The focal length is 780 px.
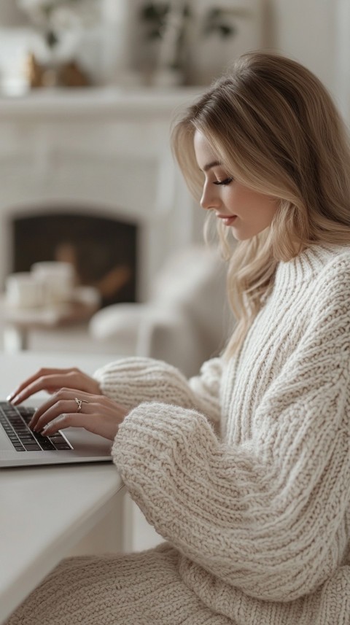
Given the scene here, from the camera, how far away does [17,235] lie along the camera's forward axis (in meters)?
4.30

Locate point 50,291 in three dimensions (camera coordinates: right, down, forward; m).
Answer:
(-0.48, -0.08, 2.99)

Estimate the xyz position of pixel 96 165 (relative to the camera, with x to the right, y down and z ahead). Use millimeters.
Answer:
(-410, -769, 4078)

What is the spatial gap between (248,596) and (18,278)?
2.25 meters

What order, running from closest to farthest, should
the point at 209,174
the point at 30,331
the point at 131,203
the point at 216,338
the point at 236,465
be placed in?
1. the point at 236,465
2. the point at 209,174
3. the point at 216,338
4. the point at 30,331
5. the point at 131,203

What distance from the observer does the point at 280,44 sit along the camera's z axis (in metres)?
3.63

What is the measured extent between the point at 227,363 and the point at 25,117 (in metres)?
3.17

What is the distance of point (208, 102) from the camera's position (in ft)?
3.45

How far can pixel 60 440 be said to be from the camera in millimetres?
971

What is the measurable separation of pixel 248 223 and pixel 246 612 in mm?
504

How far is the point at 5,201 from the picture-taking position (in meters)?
4.20

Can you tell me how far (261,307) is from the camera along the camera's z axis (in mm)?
1170

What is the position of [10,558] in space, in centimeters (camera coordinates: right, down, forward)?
(-14, 21, 68)

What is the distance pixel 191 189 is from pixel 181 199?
2.69 metres

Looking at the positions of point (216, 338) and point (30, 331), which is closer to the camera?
point (216, 338)

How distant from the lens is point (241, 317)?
3.97 ft

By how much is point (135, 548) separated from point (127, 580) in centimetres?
114

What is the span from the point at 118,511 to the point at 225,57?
2717 mm

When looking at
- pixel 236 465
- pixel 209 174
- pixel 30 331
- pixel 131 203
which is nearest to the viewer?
pixel 236 465

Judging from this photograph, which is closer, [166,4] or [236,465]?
[236,465]

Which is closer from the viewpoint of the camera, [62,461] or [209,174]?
[62,461]

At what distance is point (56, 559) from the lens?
73 cm

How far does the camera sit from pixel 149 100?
146 inches
